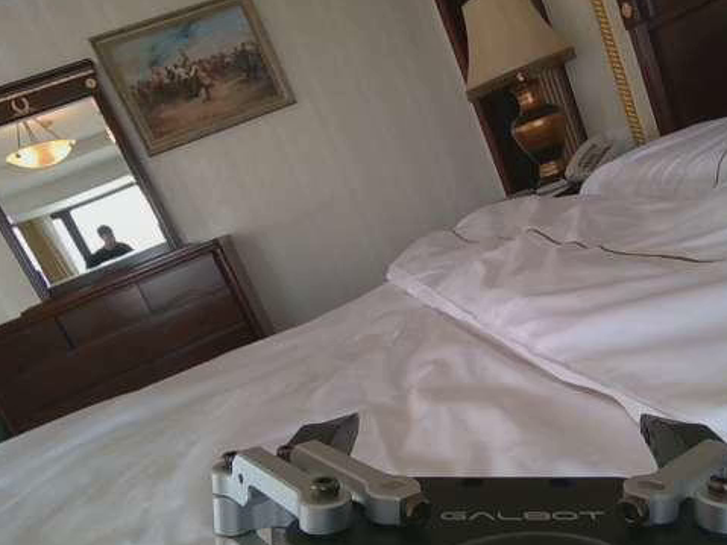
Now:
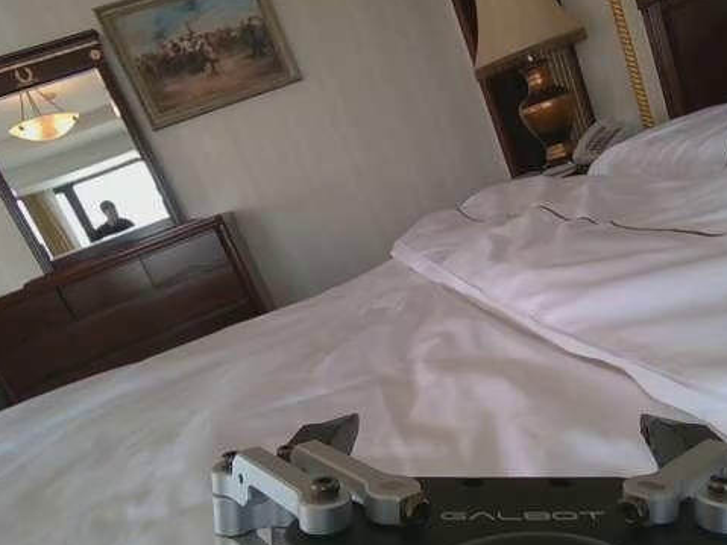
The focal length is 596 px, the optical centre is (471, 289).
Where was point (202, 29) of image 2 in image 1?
[196, 56]
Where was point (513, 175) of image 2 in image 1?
[508, 192]
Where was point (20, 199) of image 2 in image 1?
[17, 226]
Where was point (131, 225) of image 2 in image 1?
[128, 250]
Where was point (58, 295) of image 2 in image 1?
[56, 322]
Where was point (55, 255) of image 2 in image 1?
[52, 282]
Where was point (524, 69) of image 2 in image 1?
[515, 88]
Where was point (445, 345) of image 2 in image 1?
[439, 373]
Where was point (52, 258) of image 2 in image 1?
[49, 286]
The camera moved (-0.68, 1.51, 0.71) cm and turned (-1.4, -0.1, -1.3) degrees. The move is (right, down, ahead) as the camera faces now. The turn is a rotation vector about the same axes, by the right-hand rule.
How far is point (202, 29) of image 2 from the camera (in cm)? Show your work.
Match in image 1: (196, 56)
Lens distortion: small
Corrected for the turn = (196, 56) rotated by (1.4, 0.1, 1.3) degrees = (200, 33)
Shift in y = 33 - 29 = 4 px, too small to triangulate
Depth by eye ≈ 295.8 cm
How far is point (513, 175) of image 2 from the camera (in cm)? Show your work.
Match in image 1: (508, 192)
Lens distortion: small
Corrected for the turn = (508, 192) rotated by (1.4, 0.1, 1.3) degrees = (512, 178)
Shift in y = 178 - 175 = 3 px, too small to triangulate
Depth by eye ≈ 342.3 cm
